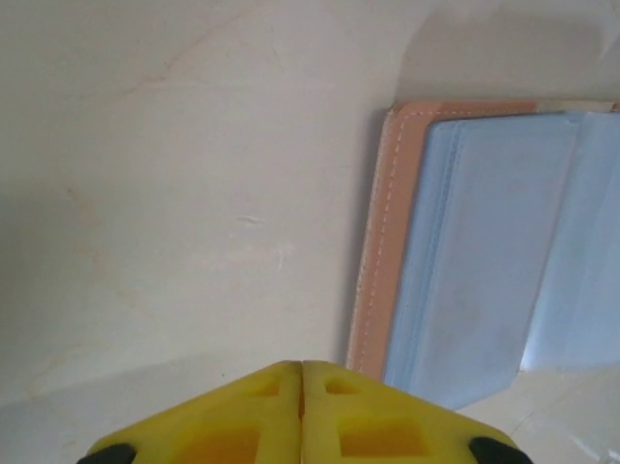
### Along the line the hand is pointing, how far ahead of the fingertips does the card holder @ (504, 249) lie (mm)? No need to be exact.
62 millimetres.

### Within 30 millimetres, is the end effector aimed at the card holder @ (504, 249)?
No.

